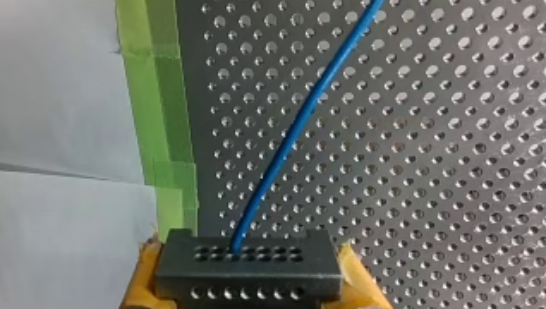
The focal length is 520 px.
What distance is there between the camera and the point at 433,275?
46.7 centimetres

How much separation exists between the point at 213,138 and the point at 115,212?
0.134m

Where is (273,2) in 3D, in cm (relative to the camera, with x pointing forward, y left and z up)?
(39.7, 0.0, 11.3)

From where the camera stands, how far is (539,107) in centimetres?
39.7

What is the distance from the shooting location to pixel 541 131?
15.89 inches

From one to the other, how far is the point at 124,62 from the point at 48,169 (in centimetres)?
14.3

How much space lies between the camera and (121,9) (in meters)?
0.415

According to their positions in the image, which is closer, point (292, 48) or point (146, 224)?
point (292, 48)

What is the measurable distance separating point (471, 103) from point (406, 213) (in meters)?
0.104

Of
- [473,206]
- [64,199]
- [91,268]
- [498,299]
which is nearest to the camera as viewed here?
[473,206]

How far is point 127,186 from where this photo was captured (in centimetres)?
47.9

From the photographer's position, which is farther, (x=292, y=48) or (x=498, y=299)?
(x=498, y=299)

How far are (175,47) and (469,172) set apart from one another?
0.838 ft

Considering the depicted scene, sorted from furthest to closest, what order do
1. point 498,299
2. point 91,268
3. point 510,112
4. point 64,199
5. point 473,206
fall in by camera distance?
point 91,268 > point 64,199 > point 498,299 > point 473,206 > point 510,112

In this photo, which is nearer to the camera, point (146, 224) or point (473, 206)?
point (473, 206)

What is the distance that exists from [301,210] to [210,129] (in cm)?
10.8

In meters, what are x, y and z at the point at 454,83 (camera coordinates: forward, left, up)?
(0.399, -0.134, 0.052)

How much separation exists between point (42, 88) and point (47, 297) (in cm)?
25.5

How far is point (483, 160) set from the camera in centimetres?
41.8

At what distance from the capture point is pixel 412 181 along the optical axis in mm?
436

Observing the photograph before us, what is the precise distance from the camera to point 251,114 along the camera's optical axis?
43.2 cm

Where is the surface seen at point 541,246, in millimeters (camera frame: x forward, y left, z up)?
(439, -221, -76)

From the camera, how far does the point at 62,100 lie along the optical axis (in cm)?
45.7
